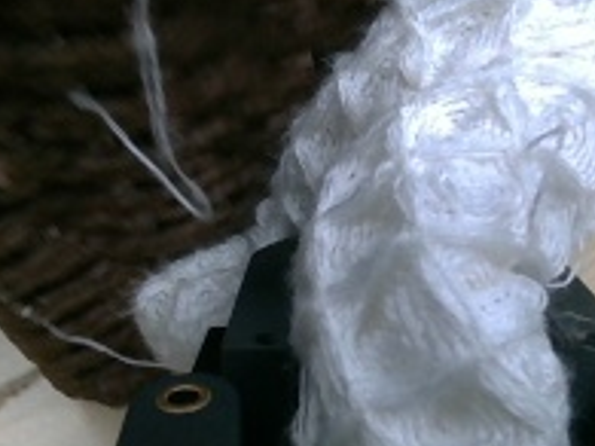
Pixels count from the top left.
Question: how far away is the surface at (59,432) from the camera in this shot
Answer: 15.0 centimetres

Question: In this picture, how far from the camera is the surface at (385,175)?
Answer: 7.2 centimetres

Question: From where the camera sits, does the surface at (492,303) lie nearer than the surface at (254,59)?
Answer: yes

